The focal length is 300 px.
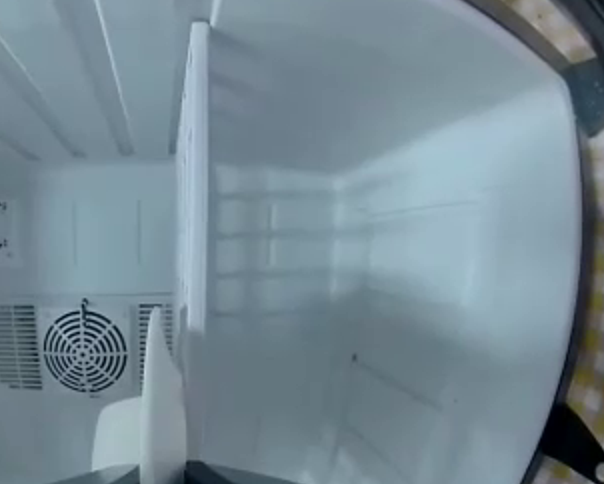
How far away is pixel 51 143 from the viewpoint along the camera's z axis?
0.167 metres

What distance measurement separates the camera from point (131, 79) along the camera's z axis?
12.7cm

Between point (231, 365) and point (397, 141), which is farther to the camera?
point (231, 365)

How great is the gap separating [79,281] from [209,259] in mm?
120

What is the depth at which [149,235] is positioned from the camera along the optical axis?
241 mm

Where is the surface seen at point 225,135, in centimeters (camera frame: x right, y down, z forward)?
(-4.9, -7.7, 21.2)

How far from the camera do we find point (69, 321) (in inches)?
7.91

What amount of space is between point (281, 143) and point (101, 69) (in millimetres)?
140

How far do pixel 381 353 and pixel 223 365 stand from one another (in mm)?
142

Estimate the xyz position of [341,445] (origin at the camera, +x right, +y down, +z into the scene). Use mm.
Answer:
(52, 192, 270)

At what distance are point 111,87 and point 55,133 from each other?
0.233 ft

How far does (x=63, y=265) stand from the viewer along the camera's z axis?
0.206 metres

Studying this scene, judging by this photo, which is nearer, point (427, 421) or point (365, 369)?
point (427, 421)

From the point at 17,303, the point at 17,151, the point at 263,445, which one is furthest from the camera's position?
the point at 263,445

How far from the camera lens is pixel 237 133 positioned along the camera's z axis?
21.1 cm

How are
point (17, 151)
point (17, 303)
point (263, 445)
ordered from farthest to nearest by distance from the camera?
point (263, 445)
point (17, 303)
point (17, 151)

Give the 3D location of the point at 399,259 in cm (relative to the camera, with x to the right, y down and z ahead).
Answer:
(7.5, 1.2, 25.2)

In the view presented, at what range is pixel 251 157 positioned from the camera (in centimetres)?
26.1

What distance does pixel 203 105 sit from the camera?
4.07 inches

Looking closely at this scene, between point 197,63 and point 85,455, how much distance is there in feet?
1.109

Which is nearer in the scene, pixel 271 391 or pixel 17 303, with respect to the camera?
pixel 17 303

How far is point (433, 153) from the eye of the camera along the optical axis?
22.5 cm

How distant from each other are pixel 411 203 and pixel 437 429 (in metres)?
0.157
